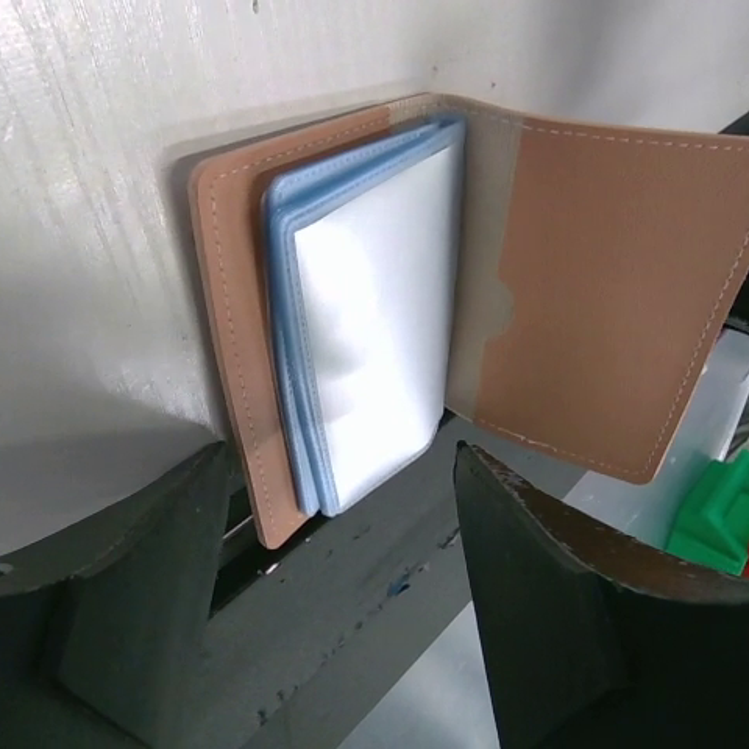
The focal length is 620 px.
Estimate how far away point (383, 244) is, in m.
0.145
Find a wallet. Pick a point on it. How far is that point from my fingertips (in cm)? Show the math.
Where the fingertips would meet: pixel (331, 451), depth ≈ 14.9 cm
Wallet: pixel (607, 241), depth ≈ 14.5 cm
Ahead = object depth - fingertip depth = 14.5 - 14.9 = -0.4 cm
Right of the fingertips ≈ 6.6 cm
Down from the fingertips ≈ -5.0 cm
Distance = sqrt(ahead^2 + right^2 + down^2) = sqrt((-0.4)^2 + 6.6^2 + (-5.0)^2) = 8.3 cm
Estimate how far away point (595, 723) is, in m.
0.069
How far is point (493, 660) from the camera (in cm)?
10.7
